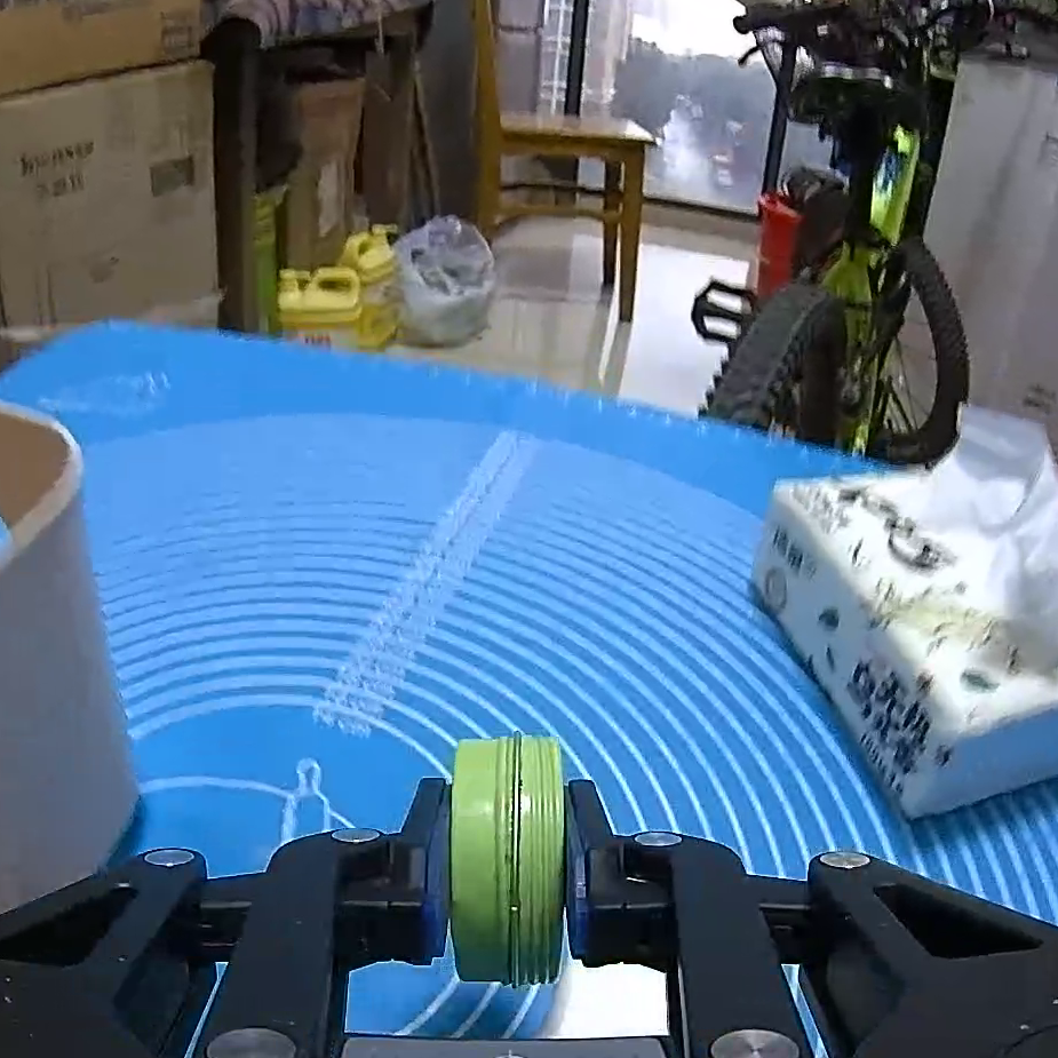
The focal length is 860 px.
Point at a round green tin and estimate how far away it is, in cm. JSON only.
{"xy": [509, 857], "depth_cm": 11.7}
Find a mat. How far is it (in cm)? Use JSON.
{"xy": [515, 582], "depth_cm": 34.3}
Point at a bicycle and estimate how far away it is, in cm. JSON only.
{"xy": [858, 308], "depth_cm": 73.8}
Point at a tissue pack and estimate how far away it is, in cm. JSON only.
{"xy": [927, 651], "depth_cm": 24.5}
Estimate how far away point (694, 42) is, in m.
2.416
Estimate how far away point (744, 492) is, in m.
0.412
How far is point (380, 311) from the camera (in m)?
1.531
